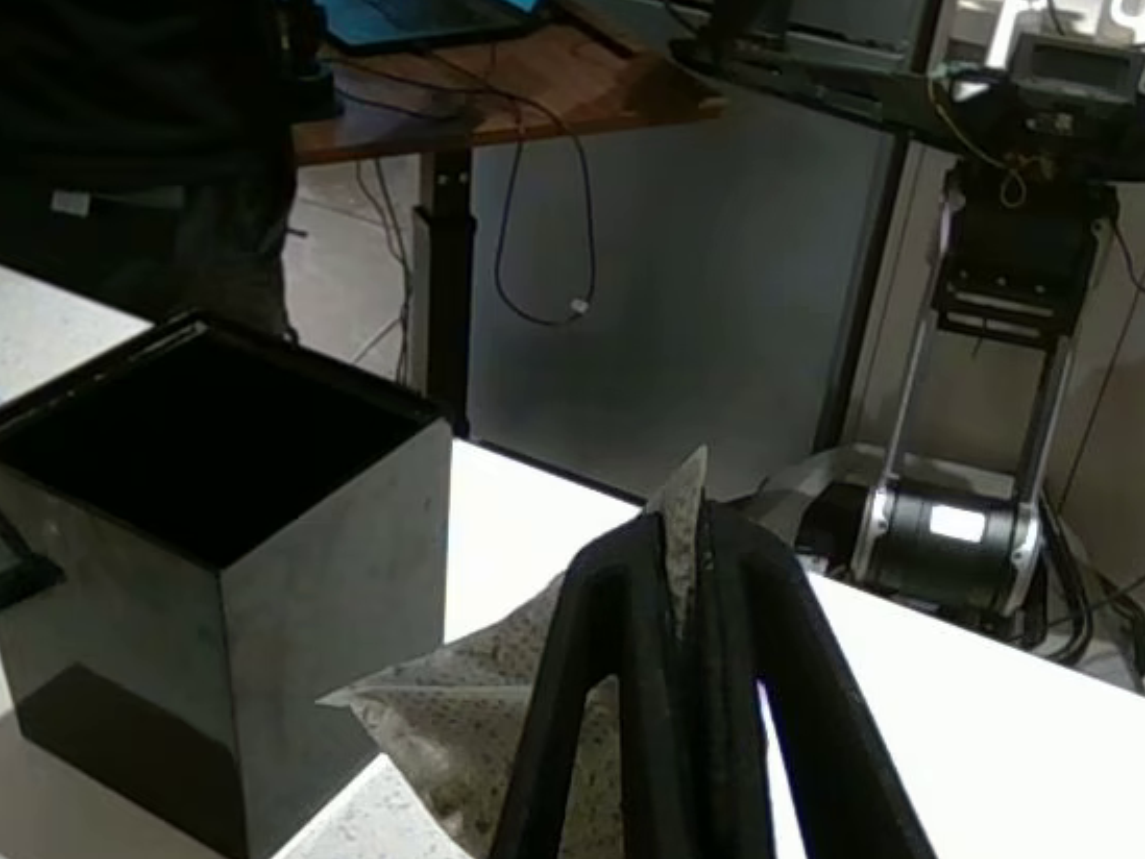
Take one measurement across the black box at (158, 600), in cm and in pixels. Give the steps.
Actual span ~ 20.1 cm
Edges: (63, 761), (308, 349)
Span in pixels = sqrt((308 - 63)**2 + (761 - 349)**2) = 479 px
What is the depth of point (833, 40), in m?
1.350
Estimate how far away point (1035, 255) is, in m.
1.182
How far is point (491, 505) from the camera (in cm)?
72.0
